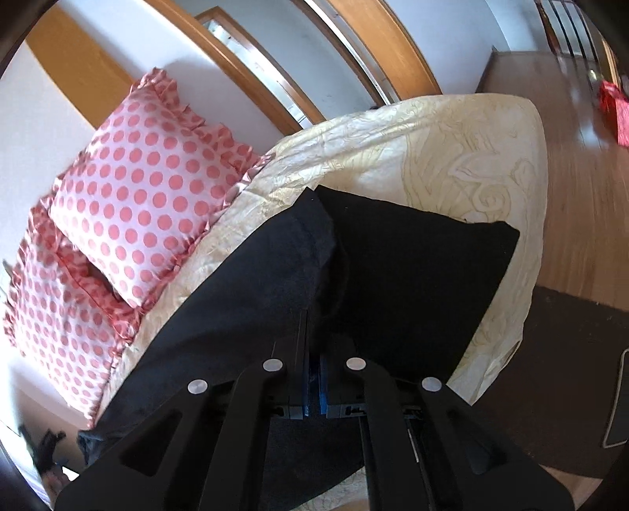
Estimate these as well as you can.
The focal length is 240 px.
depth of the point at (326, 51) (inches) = 73.9
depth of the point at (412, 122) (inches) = 7.7
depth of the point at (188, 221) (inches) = 15.6
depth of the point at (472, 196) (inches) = 4.4
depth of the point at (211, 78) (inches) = 19.0
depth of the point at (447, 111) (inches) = 6.6
